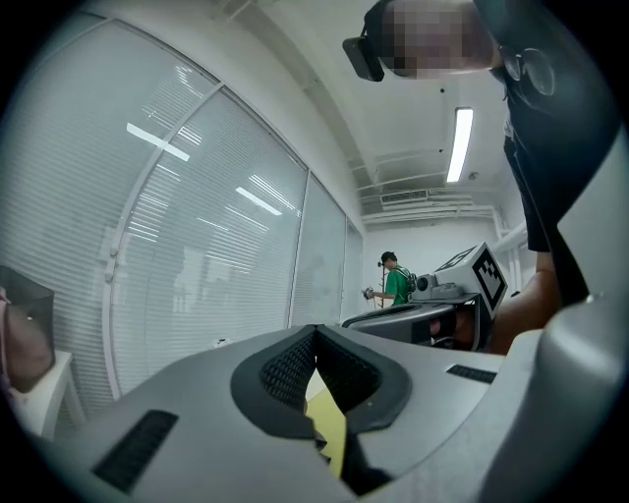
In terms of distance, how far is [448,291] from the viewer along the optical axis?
0.407ft

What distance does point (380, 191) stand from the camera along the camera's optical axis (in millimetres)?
2951

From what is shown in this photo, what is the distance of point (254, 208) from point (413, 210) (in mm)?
2932

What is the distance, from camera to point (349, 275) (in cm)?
232.4

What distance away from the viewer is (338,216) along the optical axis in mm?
2026

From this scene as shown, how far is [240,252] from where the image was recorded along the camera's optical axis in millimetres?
821

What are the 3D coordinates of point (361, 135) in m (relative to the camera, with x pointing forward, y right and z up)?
(1.797, 0.677, 1.736)

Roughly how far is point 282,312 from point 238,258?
0.551m

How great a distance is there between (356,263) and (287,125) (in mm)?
2313

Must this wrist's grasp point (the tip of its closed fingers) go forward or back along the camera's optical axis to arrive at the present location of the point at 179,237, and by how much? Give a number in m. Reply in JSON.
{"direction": "forward", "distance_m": 0.423}

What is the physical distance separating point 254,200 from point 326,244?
3.248 ft

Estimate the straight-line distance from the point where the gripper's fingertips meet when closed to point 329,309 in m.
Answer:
1.742

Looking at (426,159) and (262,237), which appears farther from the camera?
(426,159)

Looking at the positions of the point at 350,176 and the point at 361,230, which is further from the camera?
the point at 361,230

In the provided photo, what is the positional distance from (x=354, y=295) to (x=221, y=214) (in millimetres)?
2378

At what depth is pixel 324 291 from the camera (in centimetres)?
162.4

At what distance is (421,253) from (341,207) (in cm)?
210.1

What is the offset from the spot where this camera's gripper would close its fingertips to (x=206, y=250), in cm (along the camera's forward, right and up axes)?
(54.2, -55.5, 6.6)

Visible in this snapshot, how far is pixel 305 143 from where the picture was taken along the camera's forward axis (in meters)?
1.392

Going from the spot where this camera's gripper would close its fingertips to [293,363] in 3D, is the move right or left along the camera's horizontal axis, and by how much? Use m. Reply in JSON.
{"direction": "left", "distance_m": 0.021}

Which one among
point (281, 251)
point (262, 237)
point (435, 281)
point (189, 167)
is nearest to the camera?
point (435, 281)

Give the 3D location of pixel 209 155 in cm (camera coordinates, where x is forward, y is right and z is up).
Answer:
(62.6, -57.8, 53.3)

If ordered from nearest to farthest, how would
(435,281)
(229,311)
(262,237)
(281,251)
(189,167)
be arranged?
(435,281)
(189,167)
(229,311)
(262,237)
(281,251)

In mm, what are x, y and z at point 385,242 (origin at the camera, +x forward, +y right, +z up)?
(3153, 1591, 235)

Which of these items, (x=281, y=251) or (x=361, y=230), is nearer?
(x=281, y=251)

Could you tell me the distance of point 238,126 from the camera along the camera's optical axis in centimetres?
75.2

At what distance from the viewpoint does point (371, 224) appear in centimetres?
339.9
